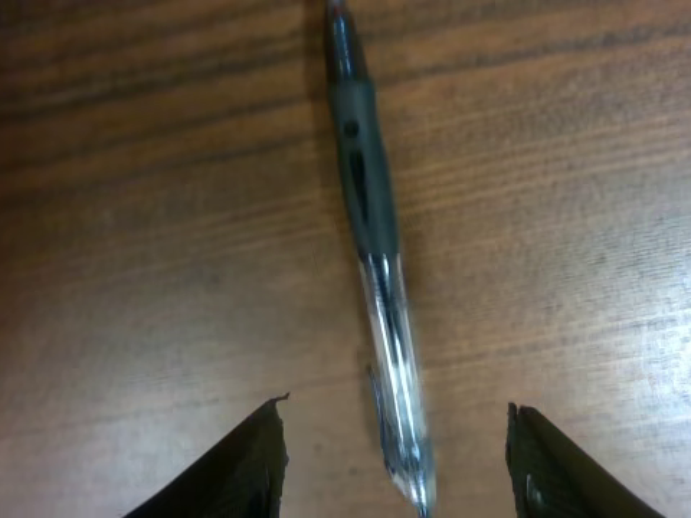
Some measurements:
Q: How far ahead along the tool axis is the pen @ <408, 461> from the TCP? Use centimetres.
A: 2.7 centimetres ahead.
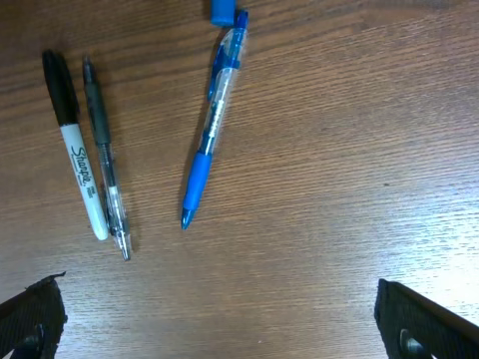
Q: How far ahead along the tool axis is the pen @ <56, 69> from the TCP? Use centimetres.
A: 15.3 centimetres ahead.
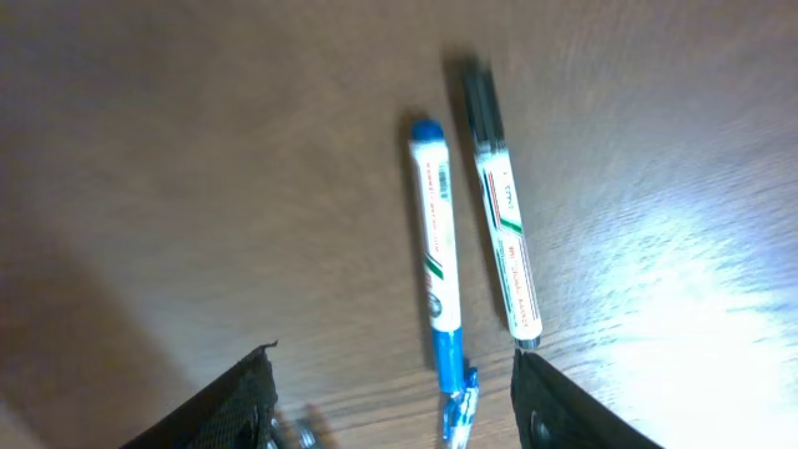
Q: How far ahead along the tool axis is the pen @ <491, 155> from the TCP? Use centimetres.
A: 11.1 centimetres ahead.
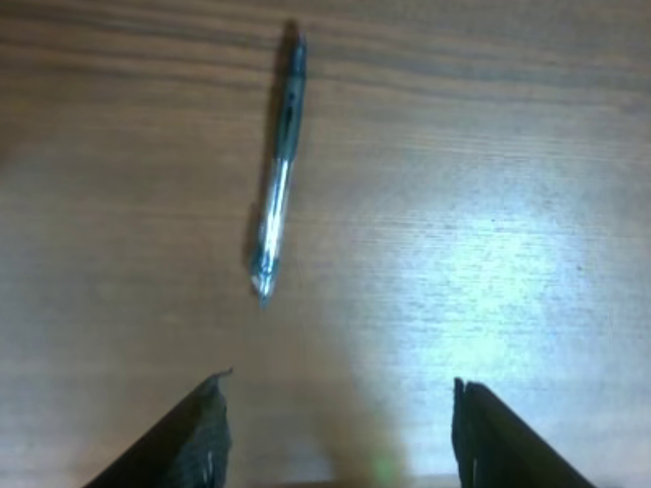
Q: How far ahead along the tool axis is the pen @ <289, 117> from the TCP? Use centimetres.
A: 16.8 centimetres ahead.
